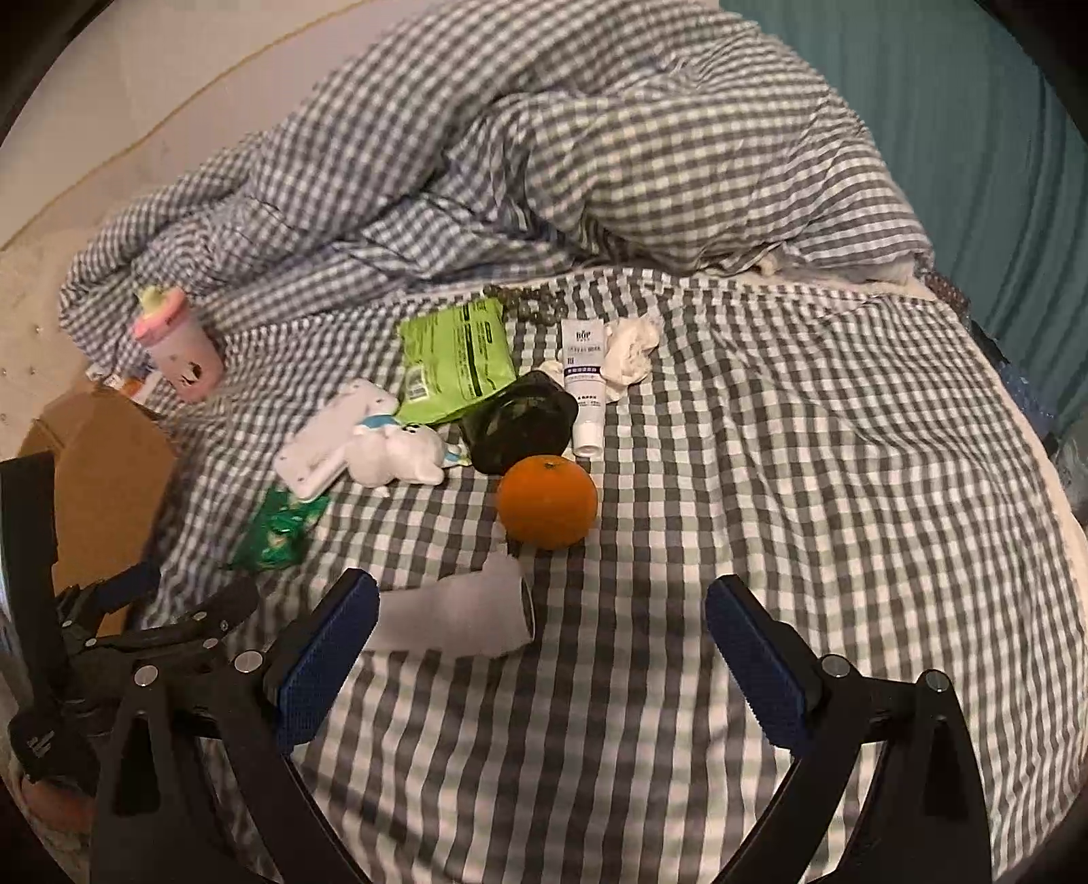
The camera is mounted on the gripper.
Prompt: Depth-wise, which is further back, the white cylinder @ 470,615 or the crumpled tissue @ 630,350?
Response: the crumpled tissue

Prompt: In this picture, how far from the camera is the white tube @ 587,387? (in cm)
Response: 28.1 cm

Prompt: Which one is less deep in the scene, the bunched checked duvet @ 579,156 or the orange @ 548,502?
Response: the orange

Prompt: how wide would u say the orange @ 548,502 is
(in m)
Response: 0.056 m

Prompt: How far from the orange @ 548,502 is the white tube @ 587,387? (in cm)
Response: 9.9 cm

